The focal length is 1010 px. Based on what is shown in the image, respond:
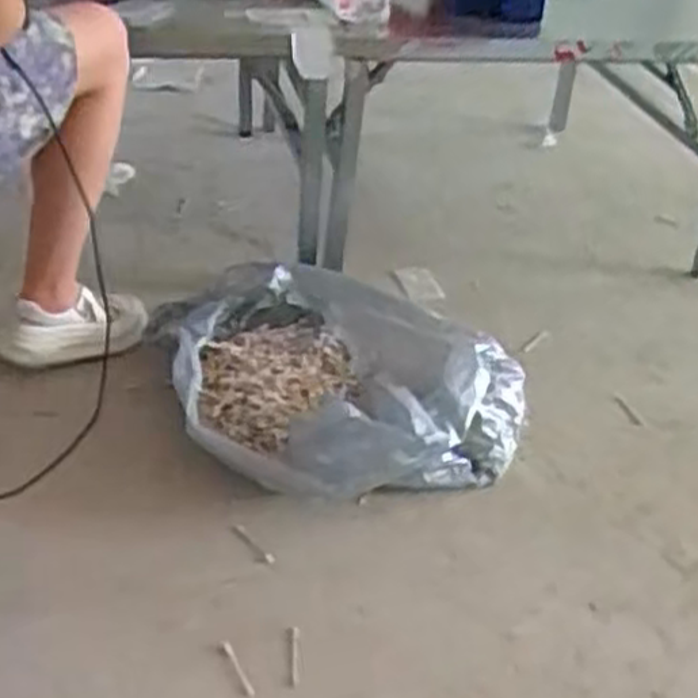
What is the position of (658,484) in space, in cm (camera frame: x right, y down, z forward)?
(44.5, 19.5, 146.1)

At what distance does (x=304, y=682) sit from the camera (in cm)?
111.2

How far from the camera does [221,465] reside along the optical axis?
1345 mm

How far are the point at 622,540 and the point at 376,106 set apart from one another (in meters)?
1.304

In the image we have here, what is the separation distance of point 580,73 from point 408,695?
5.402 ft

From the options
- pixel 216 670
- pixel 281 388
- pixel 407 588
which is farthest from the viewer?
pixel 281 388

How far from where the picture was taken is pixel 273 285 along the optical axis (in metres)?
1.516

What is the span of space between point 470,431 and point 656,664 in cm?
36.6

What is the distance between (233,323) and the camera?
154.5 cm

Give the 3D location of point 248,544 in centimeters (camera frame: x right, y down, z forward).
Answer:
(-12.5, 24.3, 125.5)

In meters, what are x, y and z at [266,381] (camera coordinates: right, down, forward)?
(-0.115, 0.045, 1.399)

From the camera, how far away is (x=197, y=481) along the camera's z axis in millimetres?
1342

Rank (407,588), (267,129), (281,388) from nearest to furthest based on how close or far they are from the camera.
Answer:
1. (407,588)
2. (281,388)
3. (267,129)

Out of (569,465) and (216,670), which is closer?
(216,670)

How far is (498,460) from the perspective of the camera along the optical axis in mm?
1399

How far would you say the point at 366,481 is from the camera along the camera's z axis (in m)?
1.294

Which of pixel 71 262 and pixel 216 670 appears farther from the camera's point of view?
pixel 71 262

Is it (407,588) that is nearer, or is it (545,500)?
(407,588)

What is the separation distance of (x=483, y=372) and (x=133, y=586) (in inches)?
21.88

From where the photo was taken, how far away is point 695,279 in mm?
1852

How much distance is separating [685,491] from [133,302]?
34.17 inches

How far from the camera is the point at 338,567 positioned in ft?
4.107

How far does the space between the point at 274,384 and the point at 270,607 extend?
0.327 meters
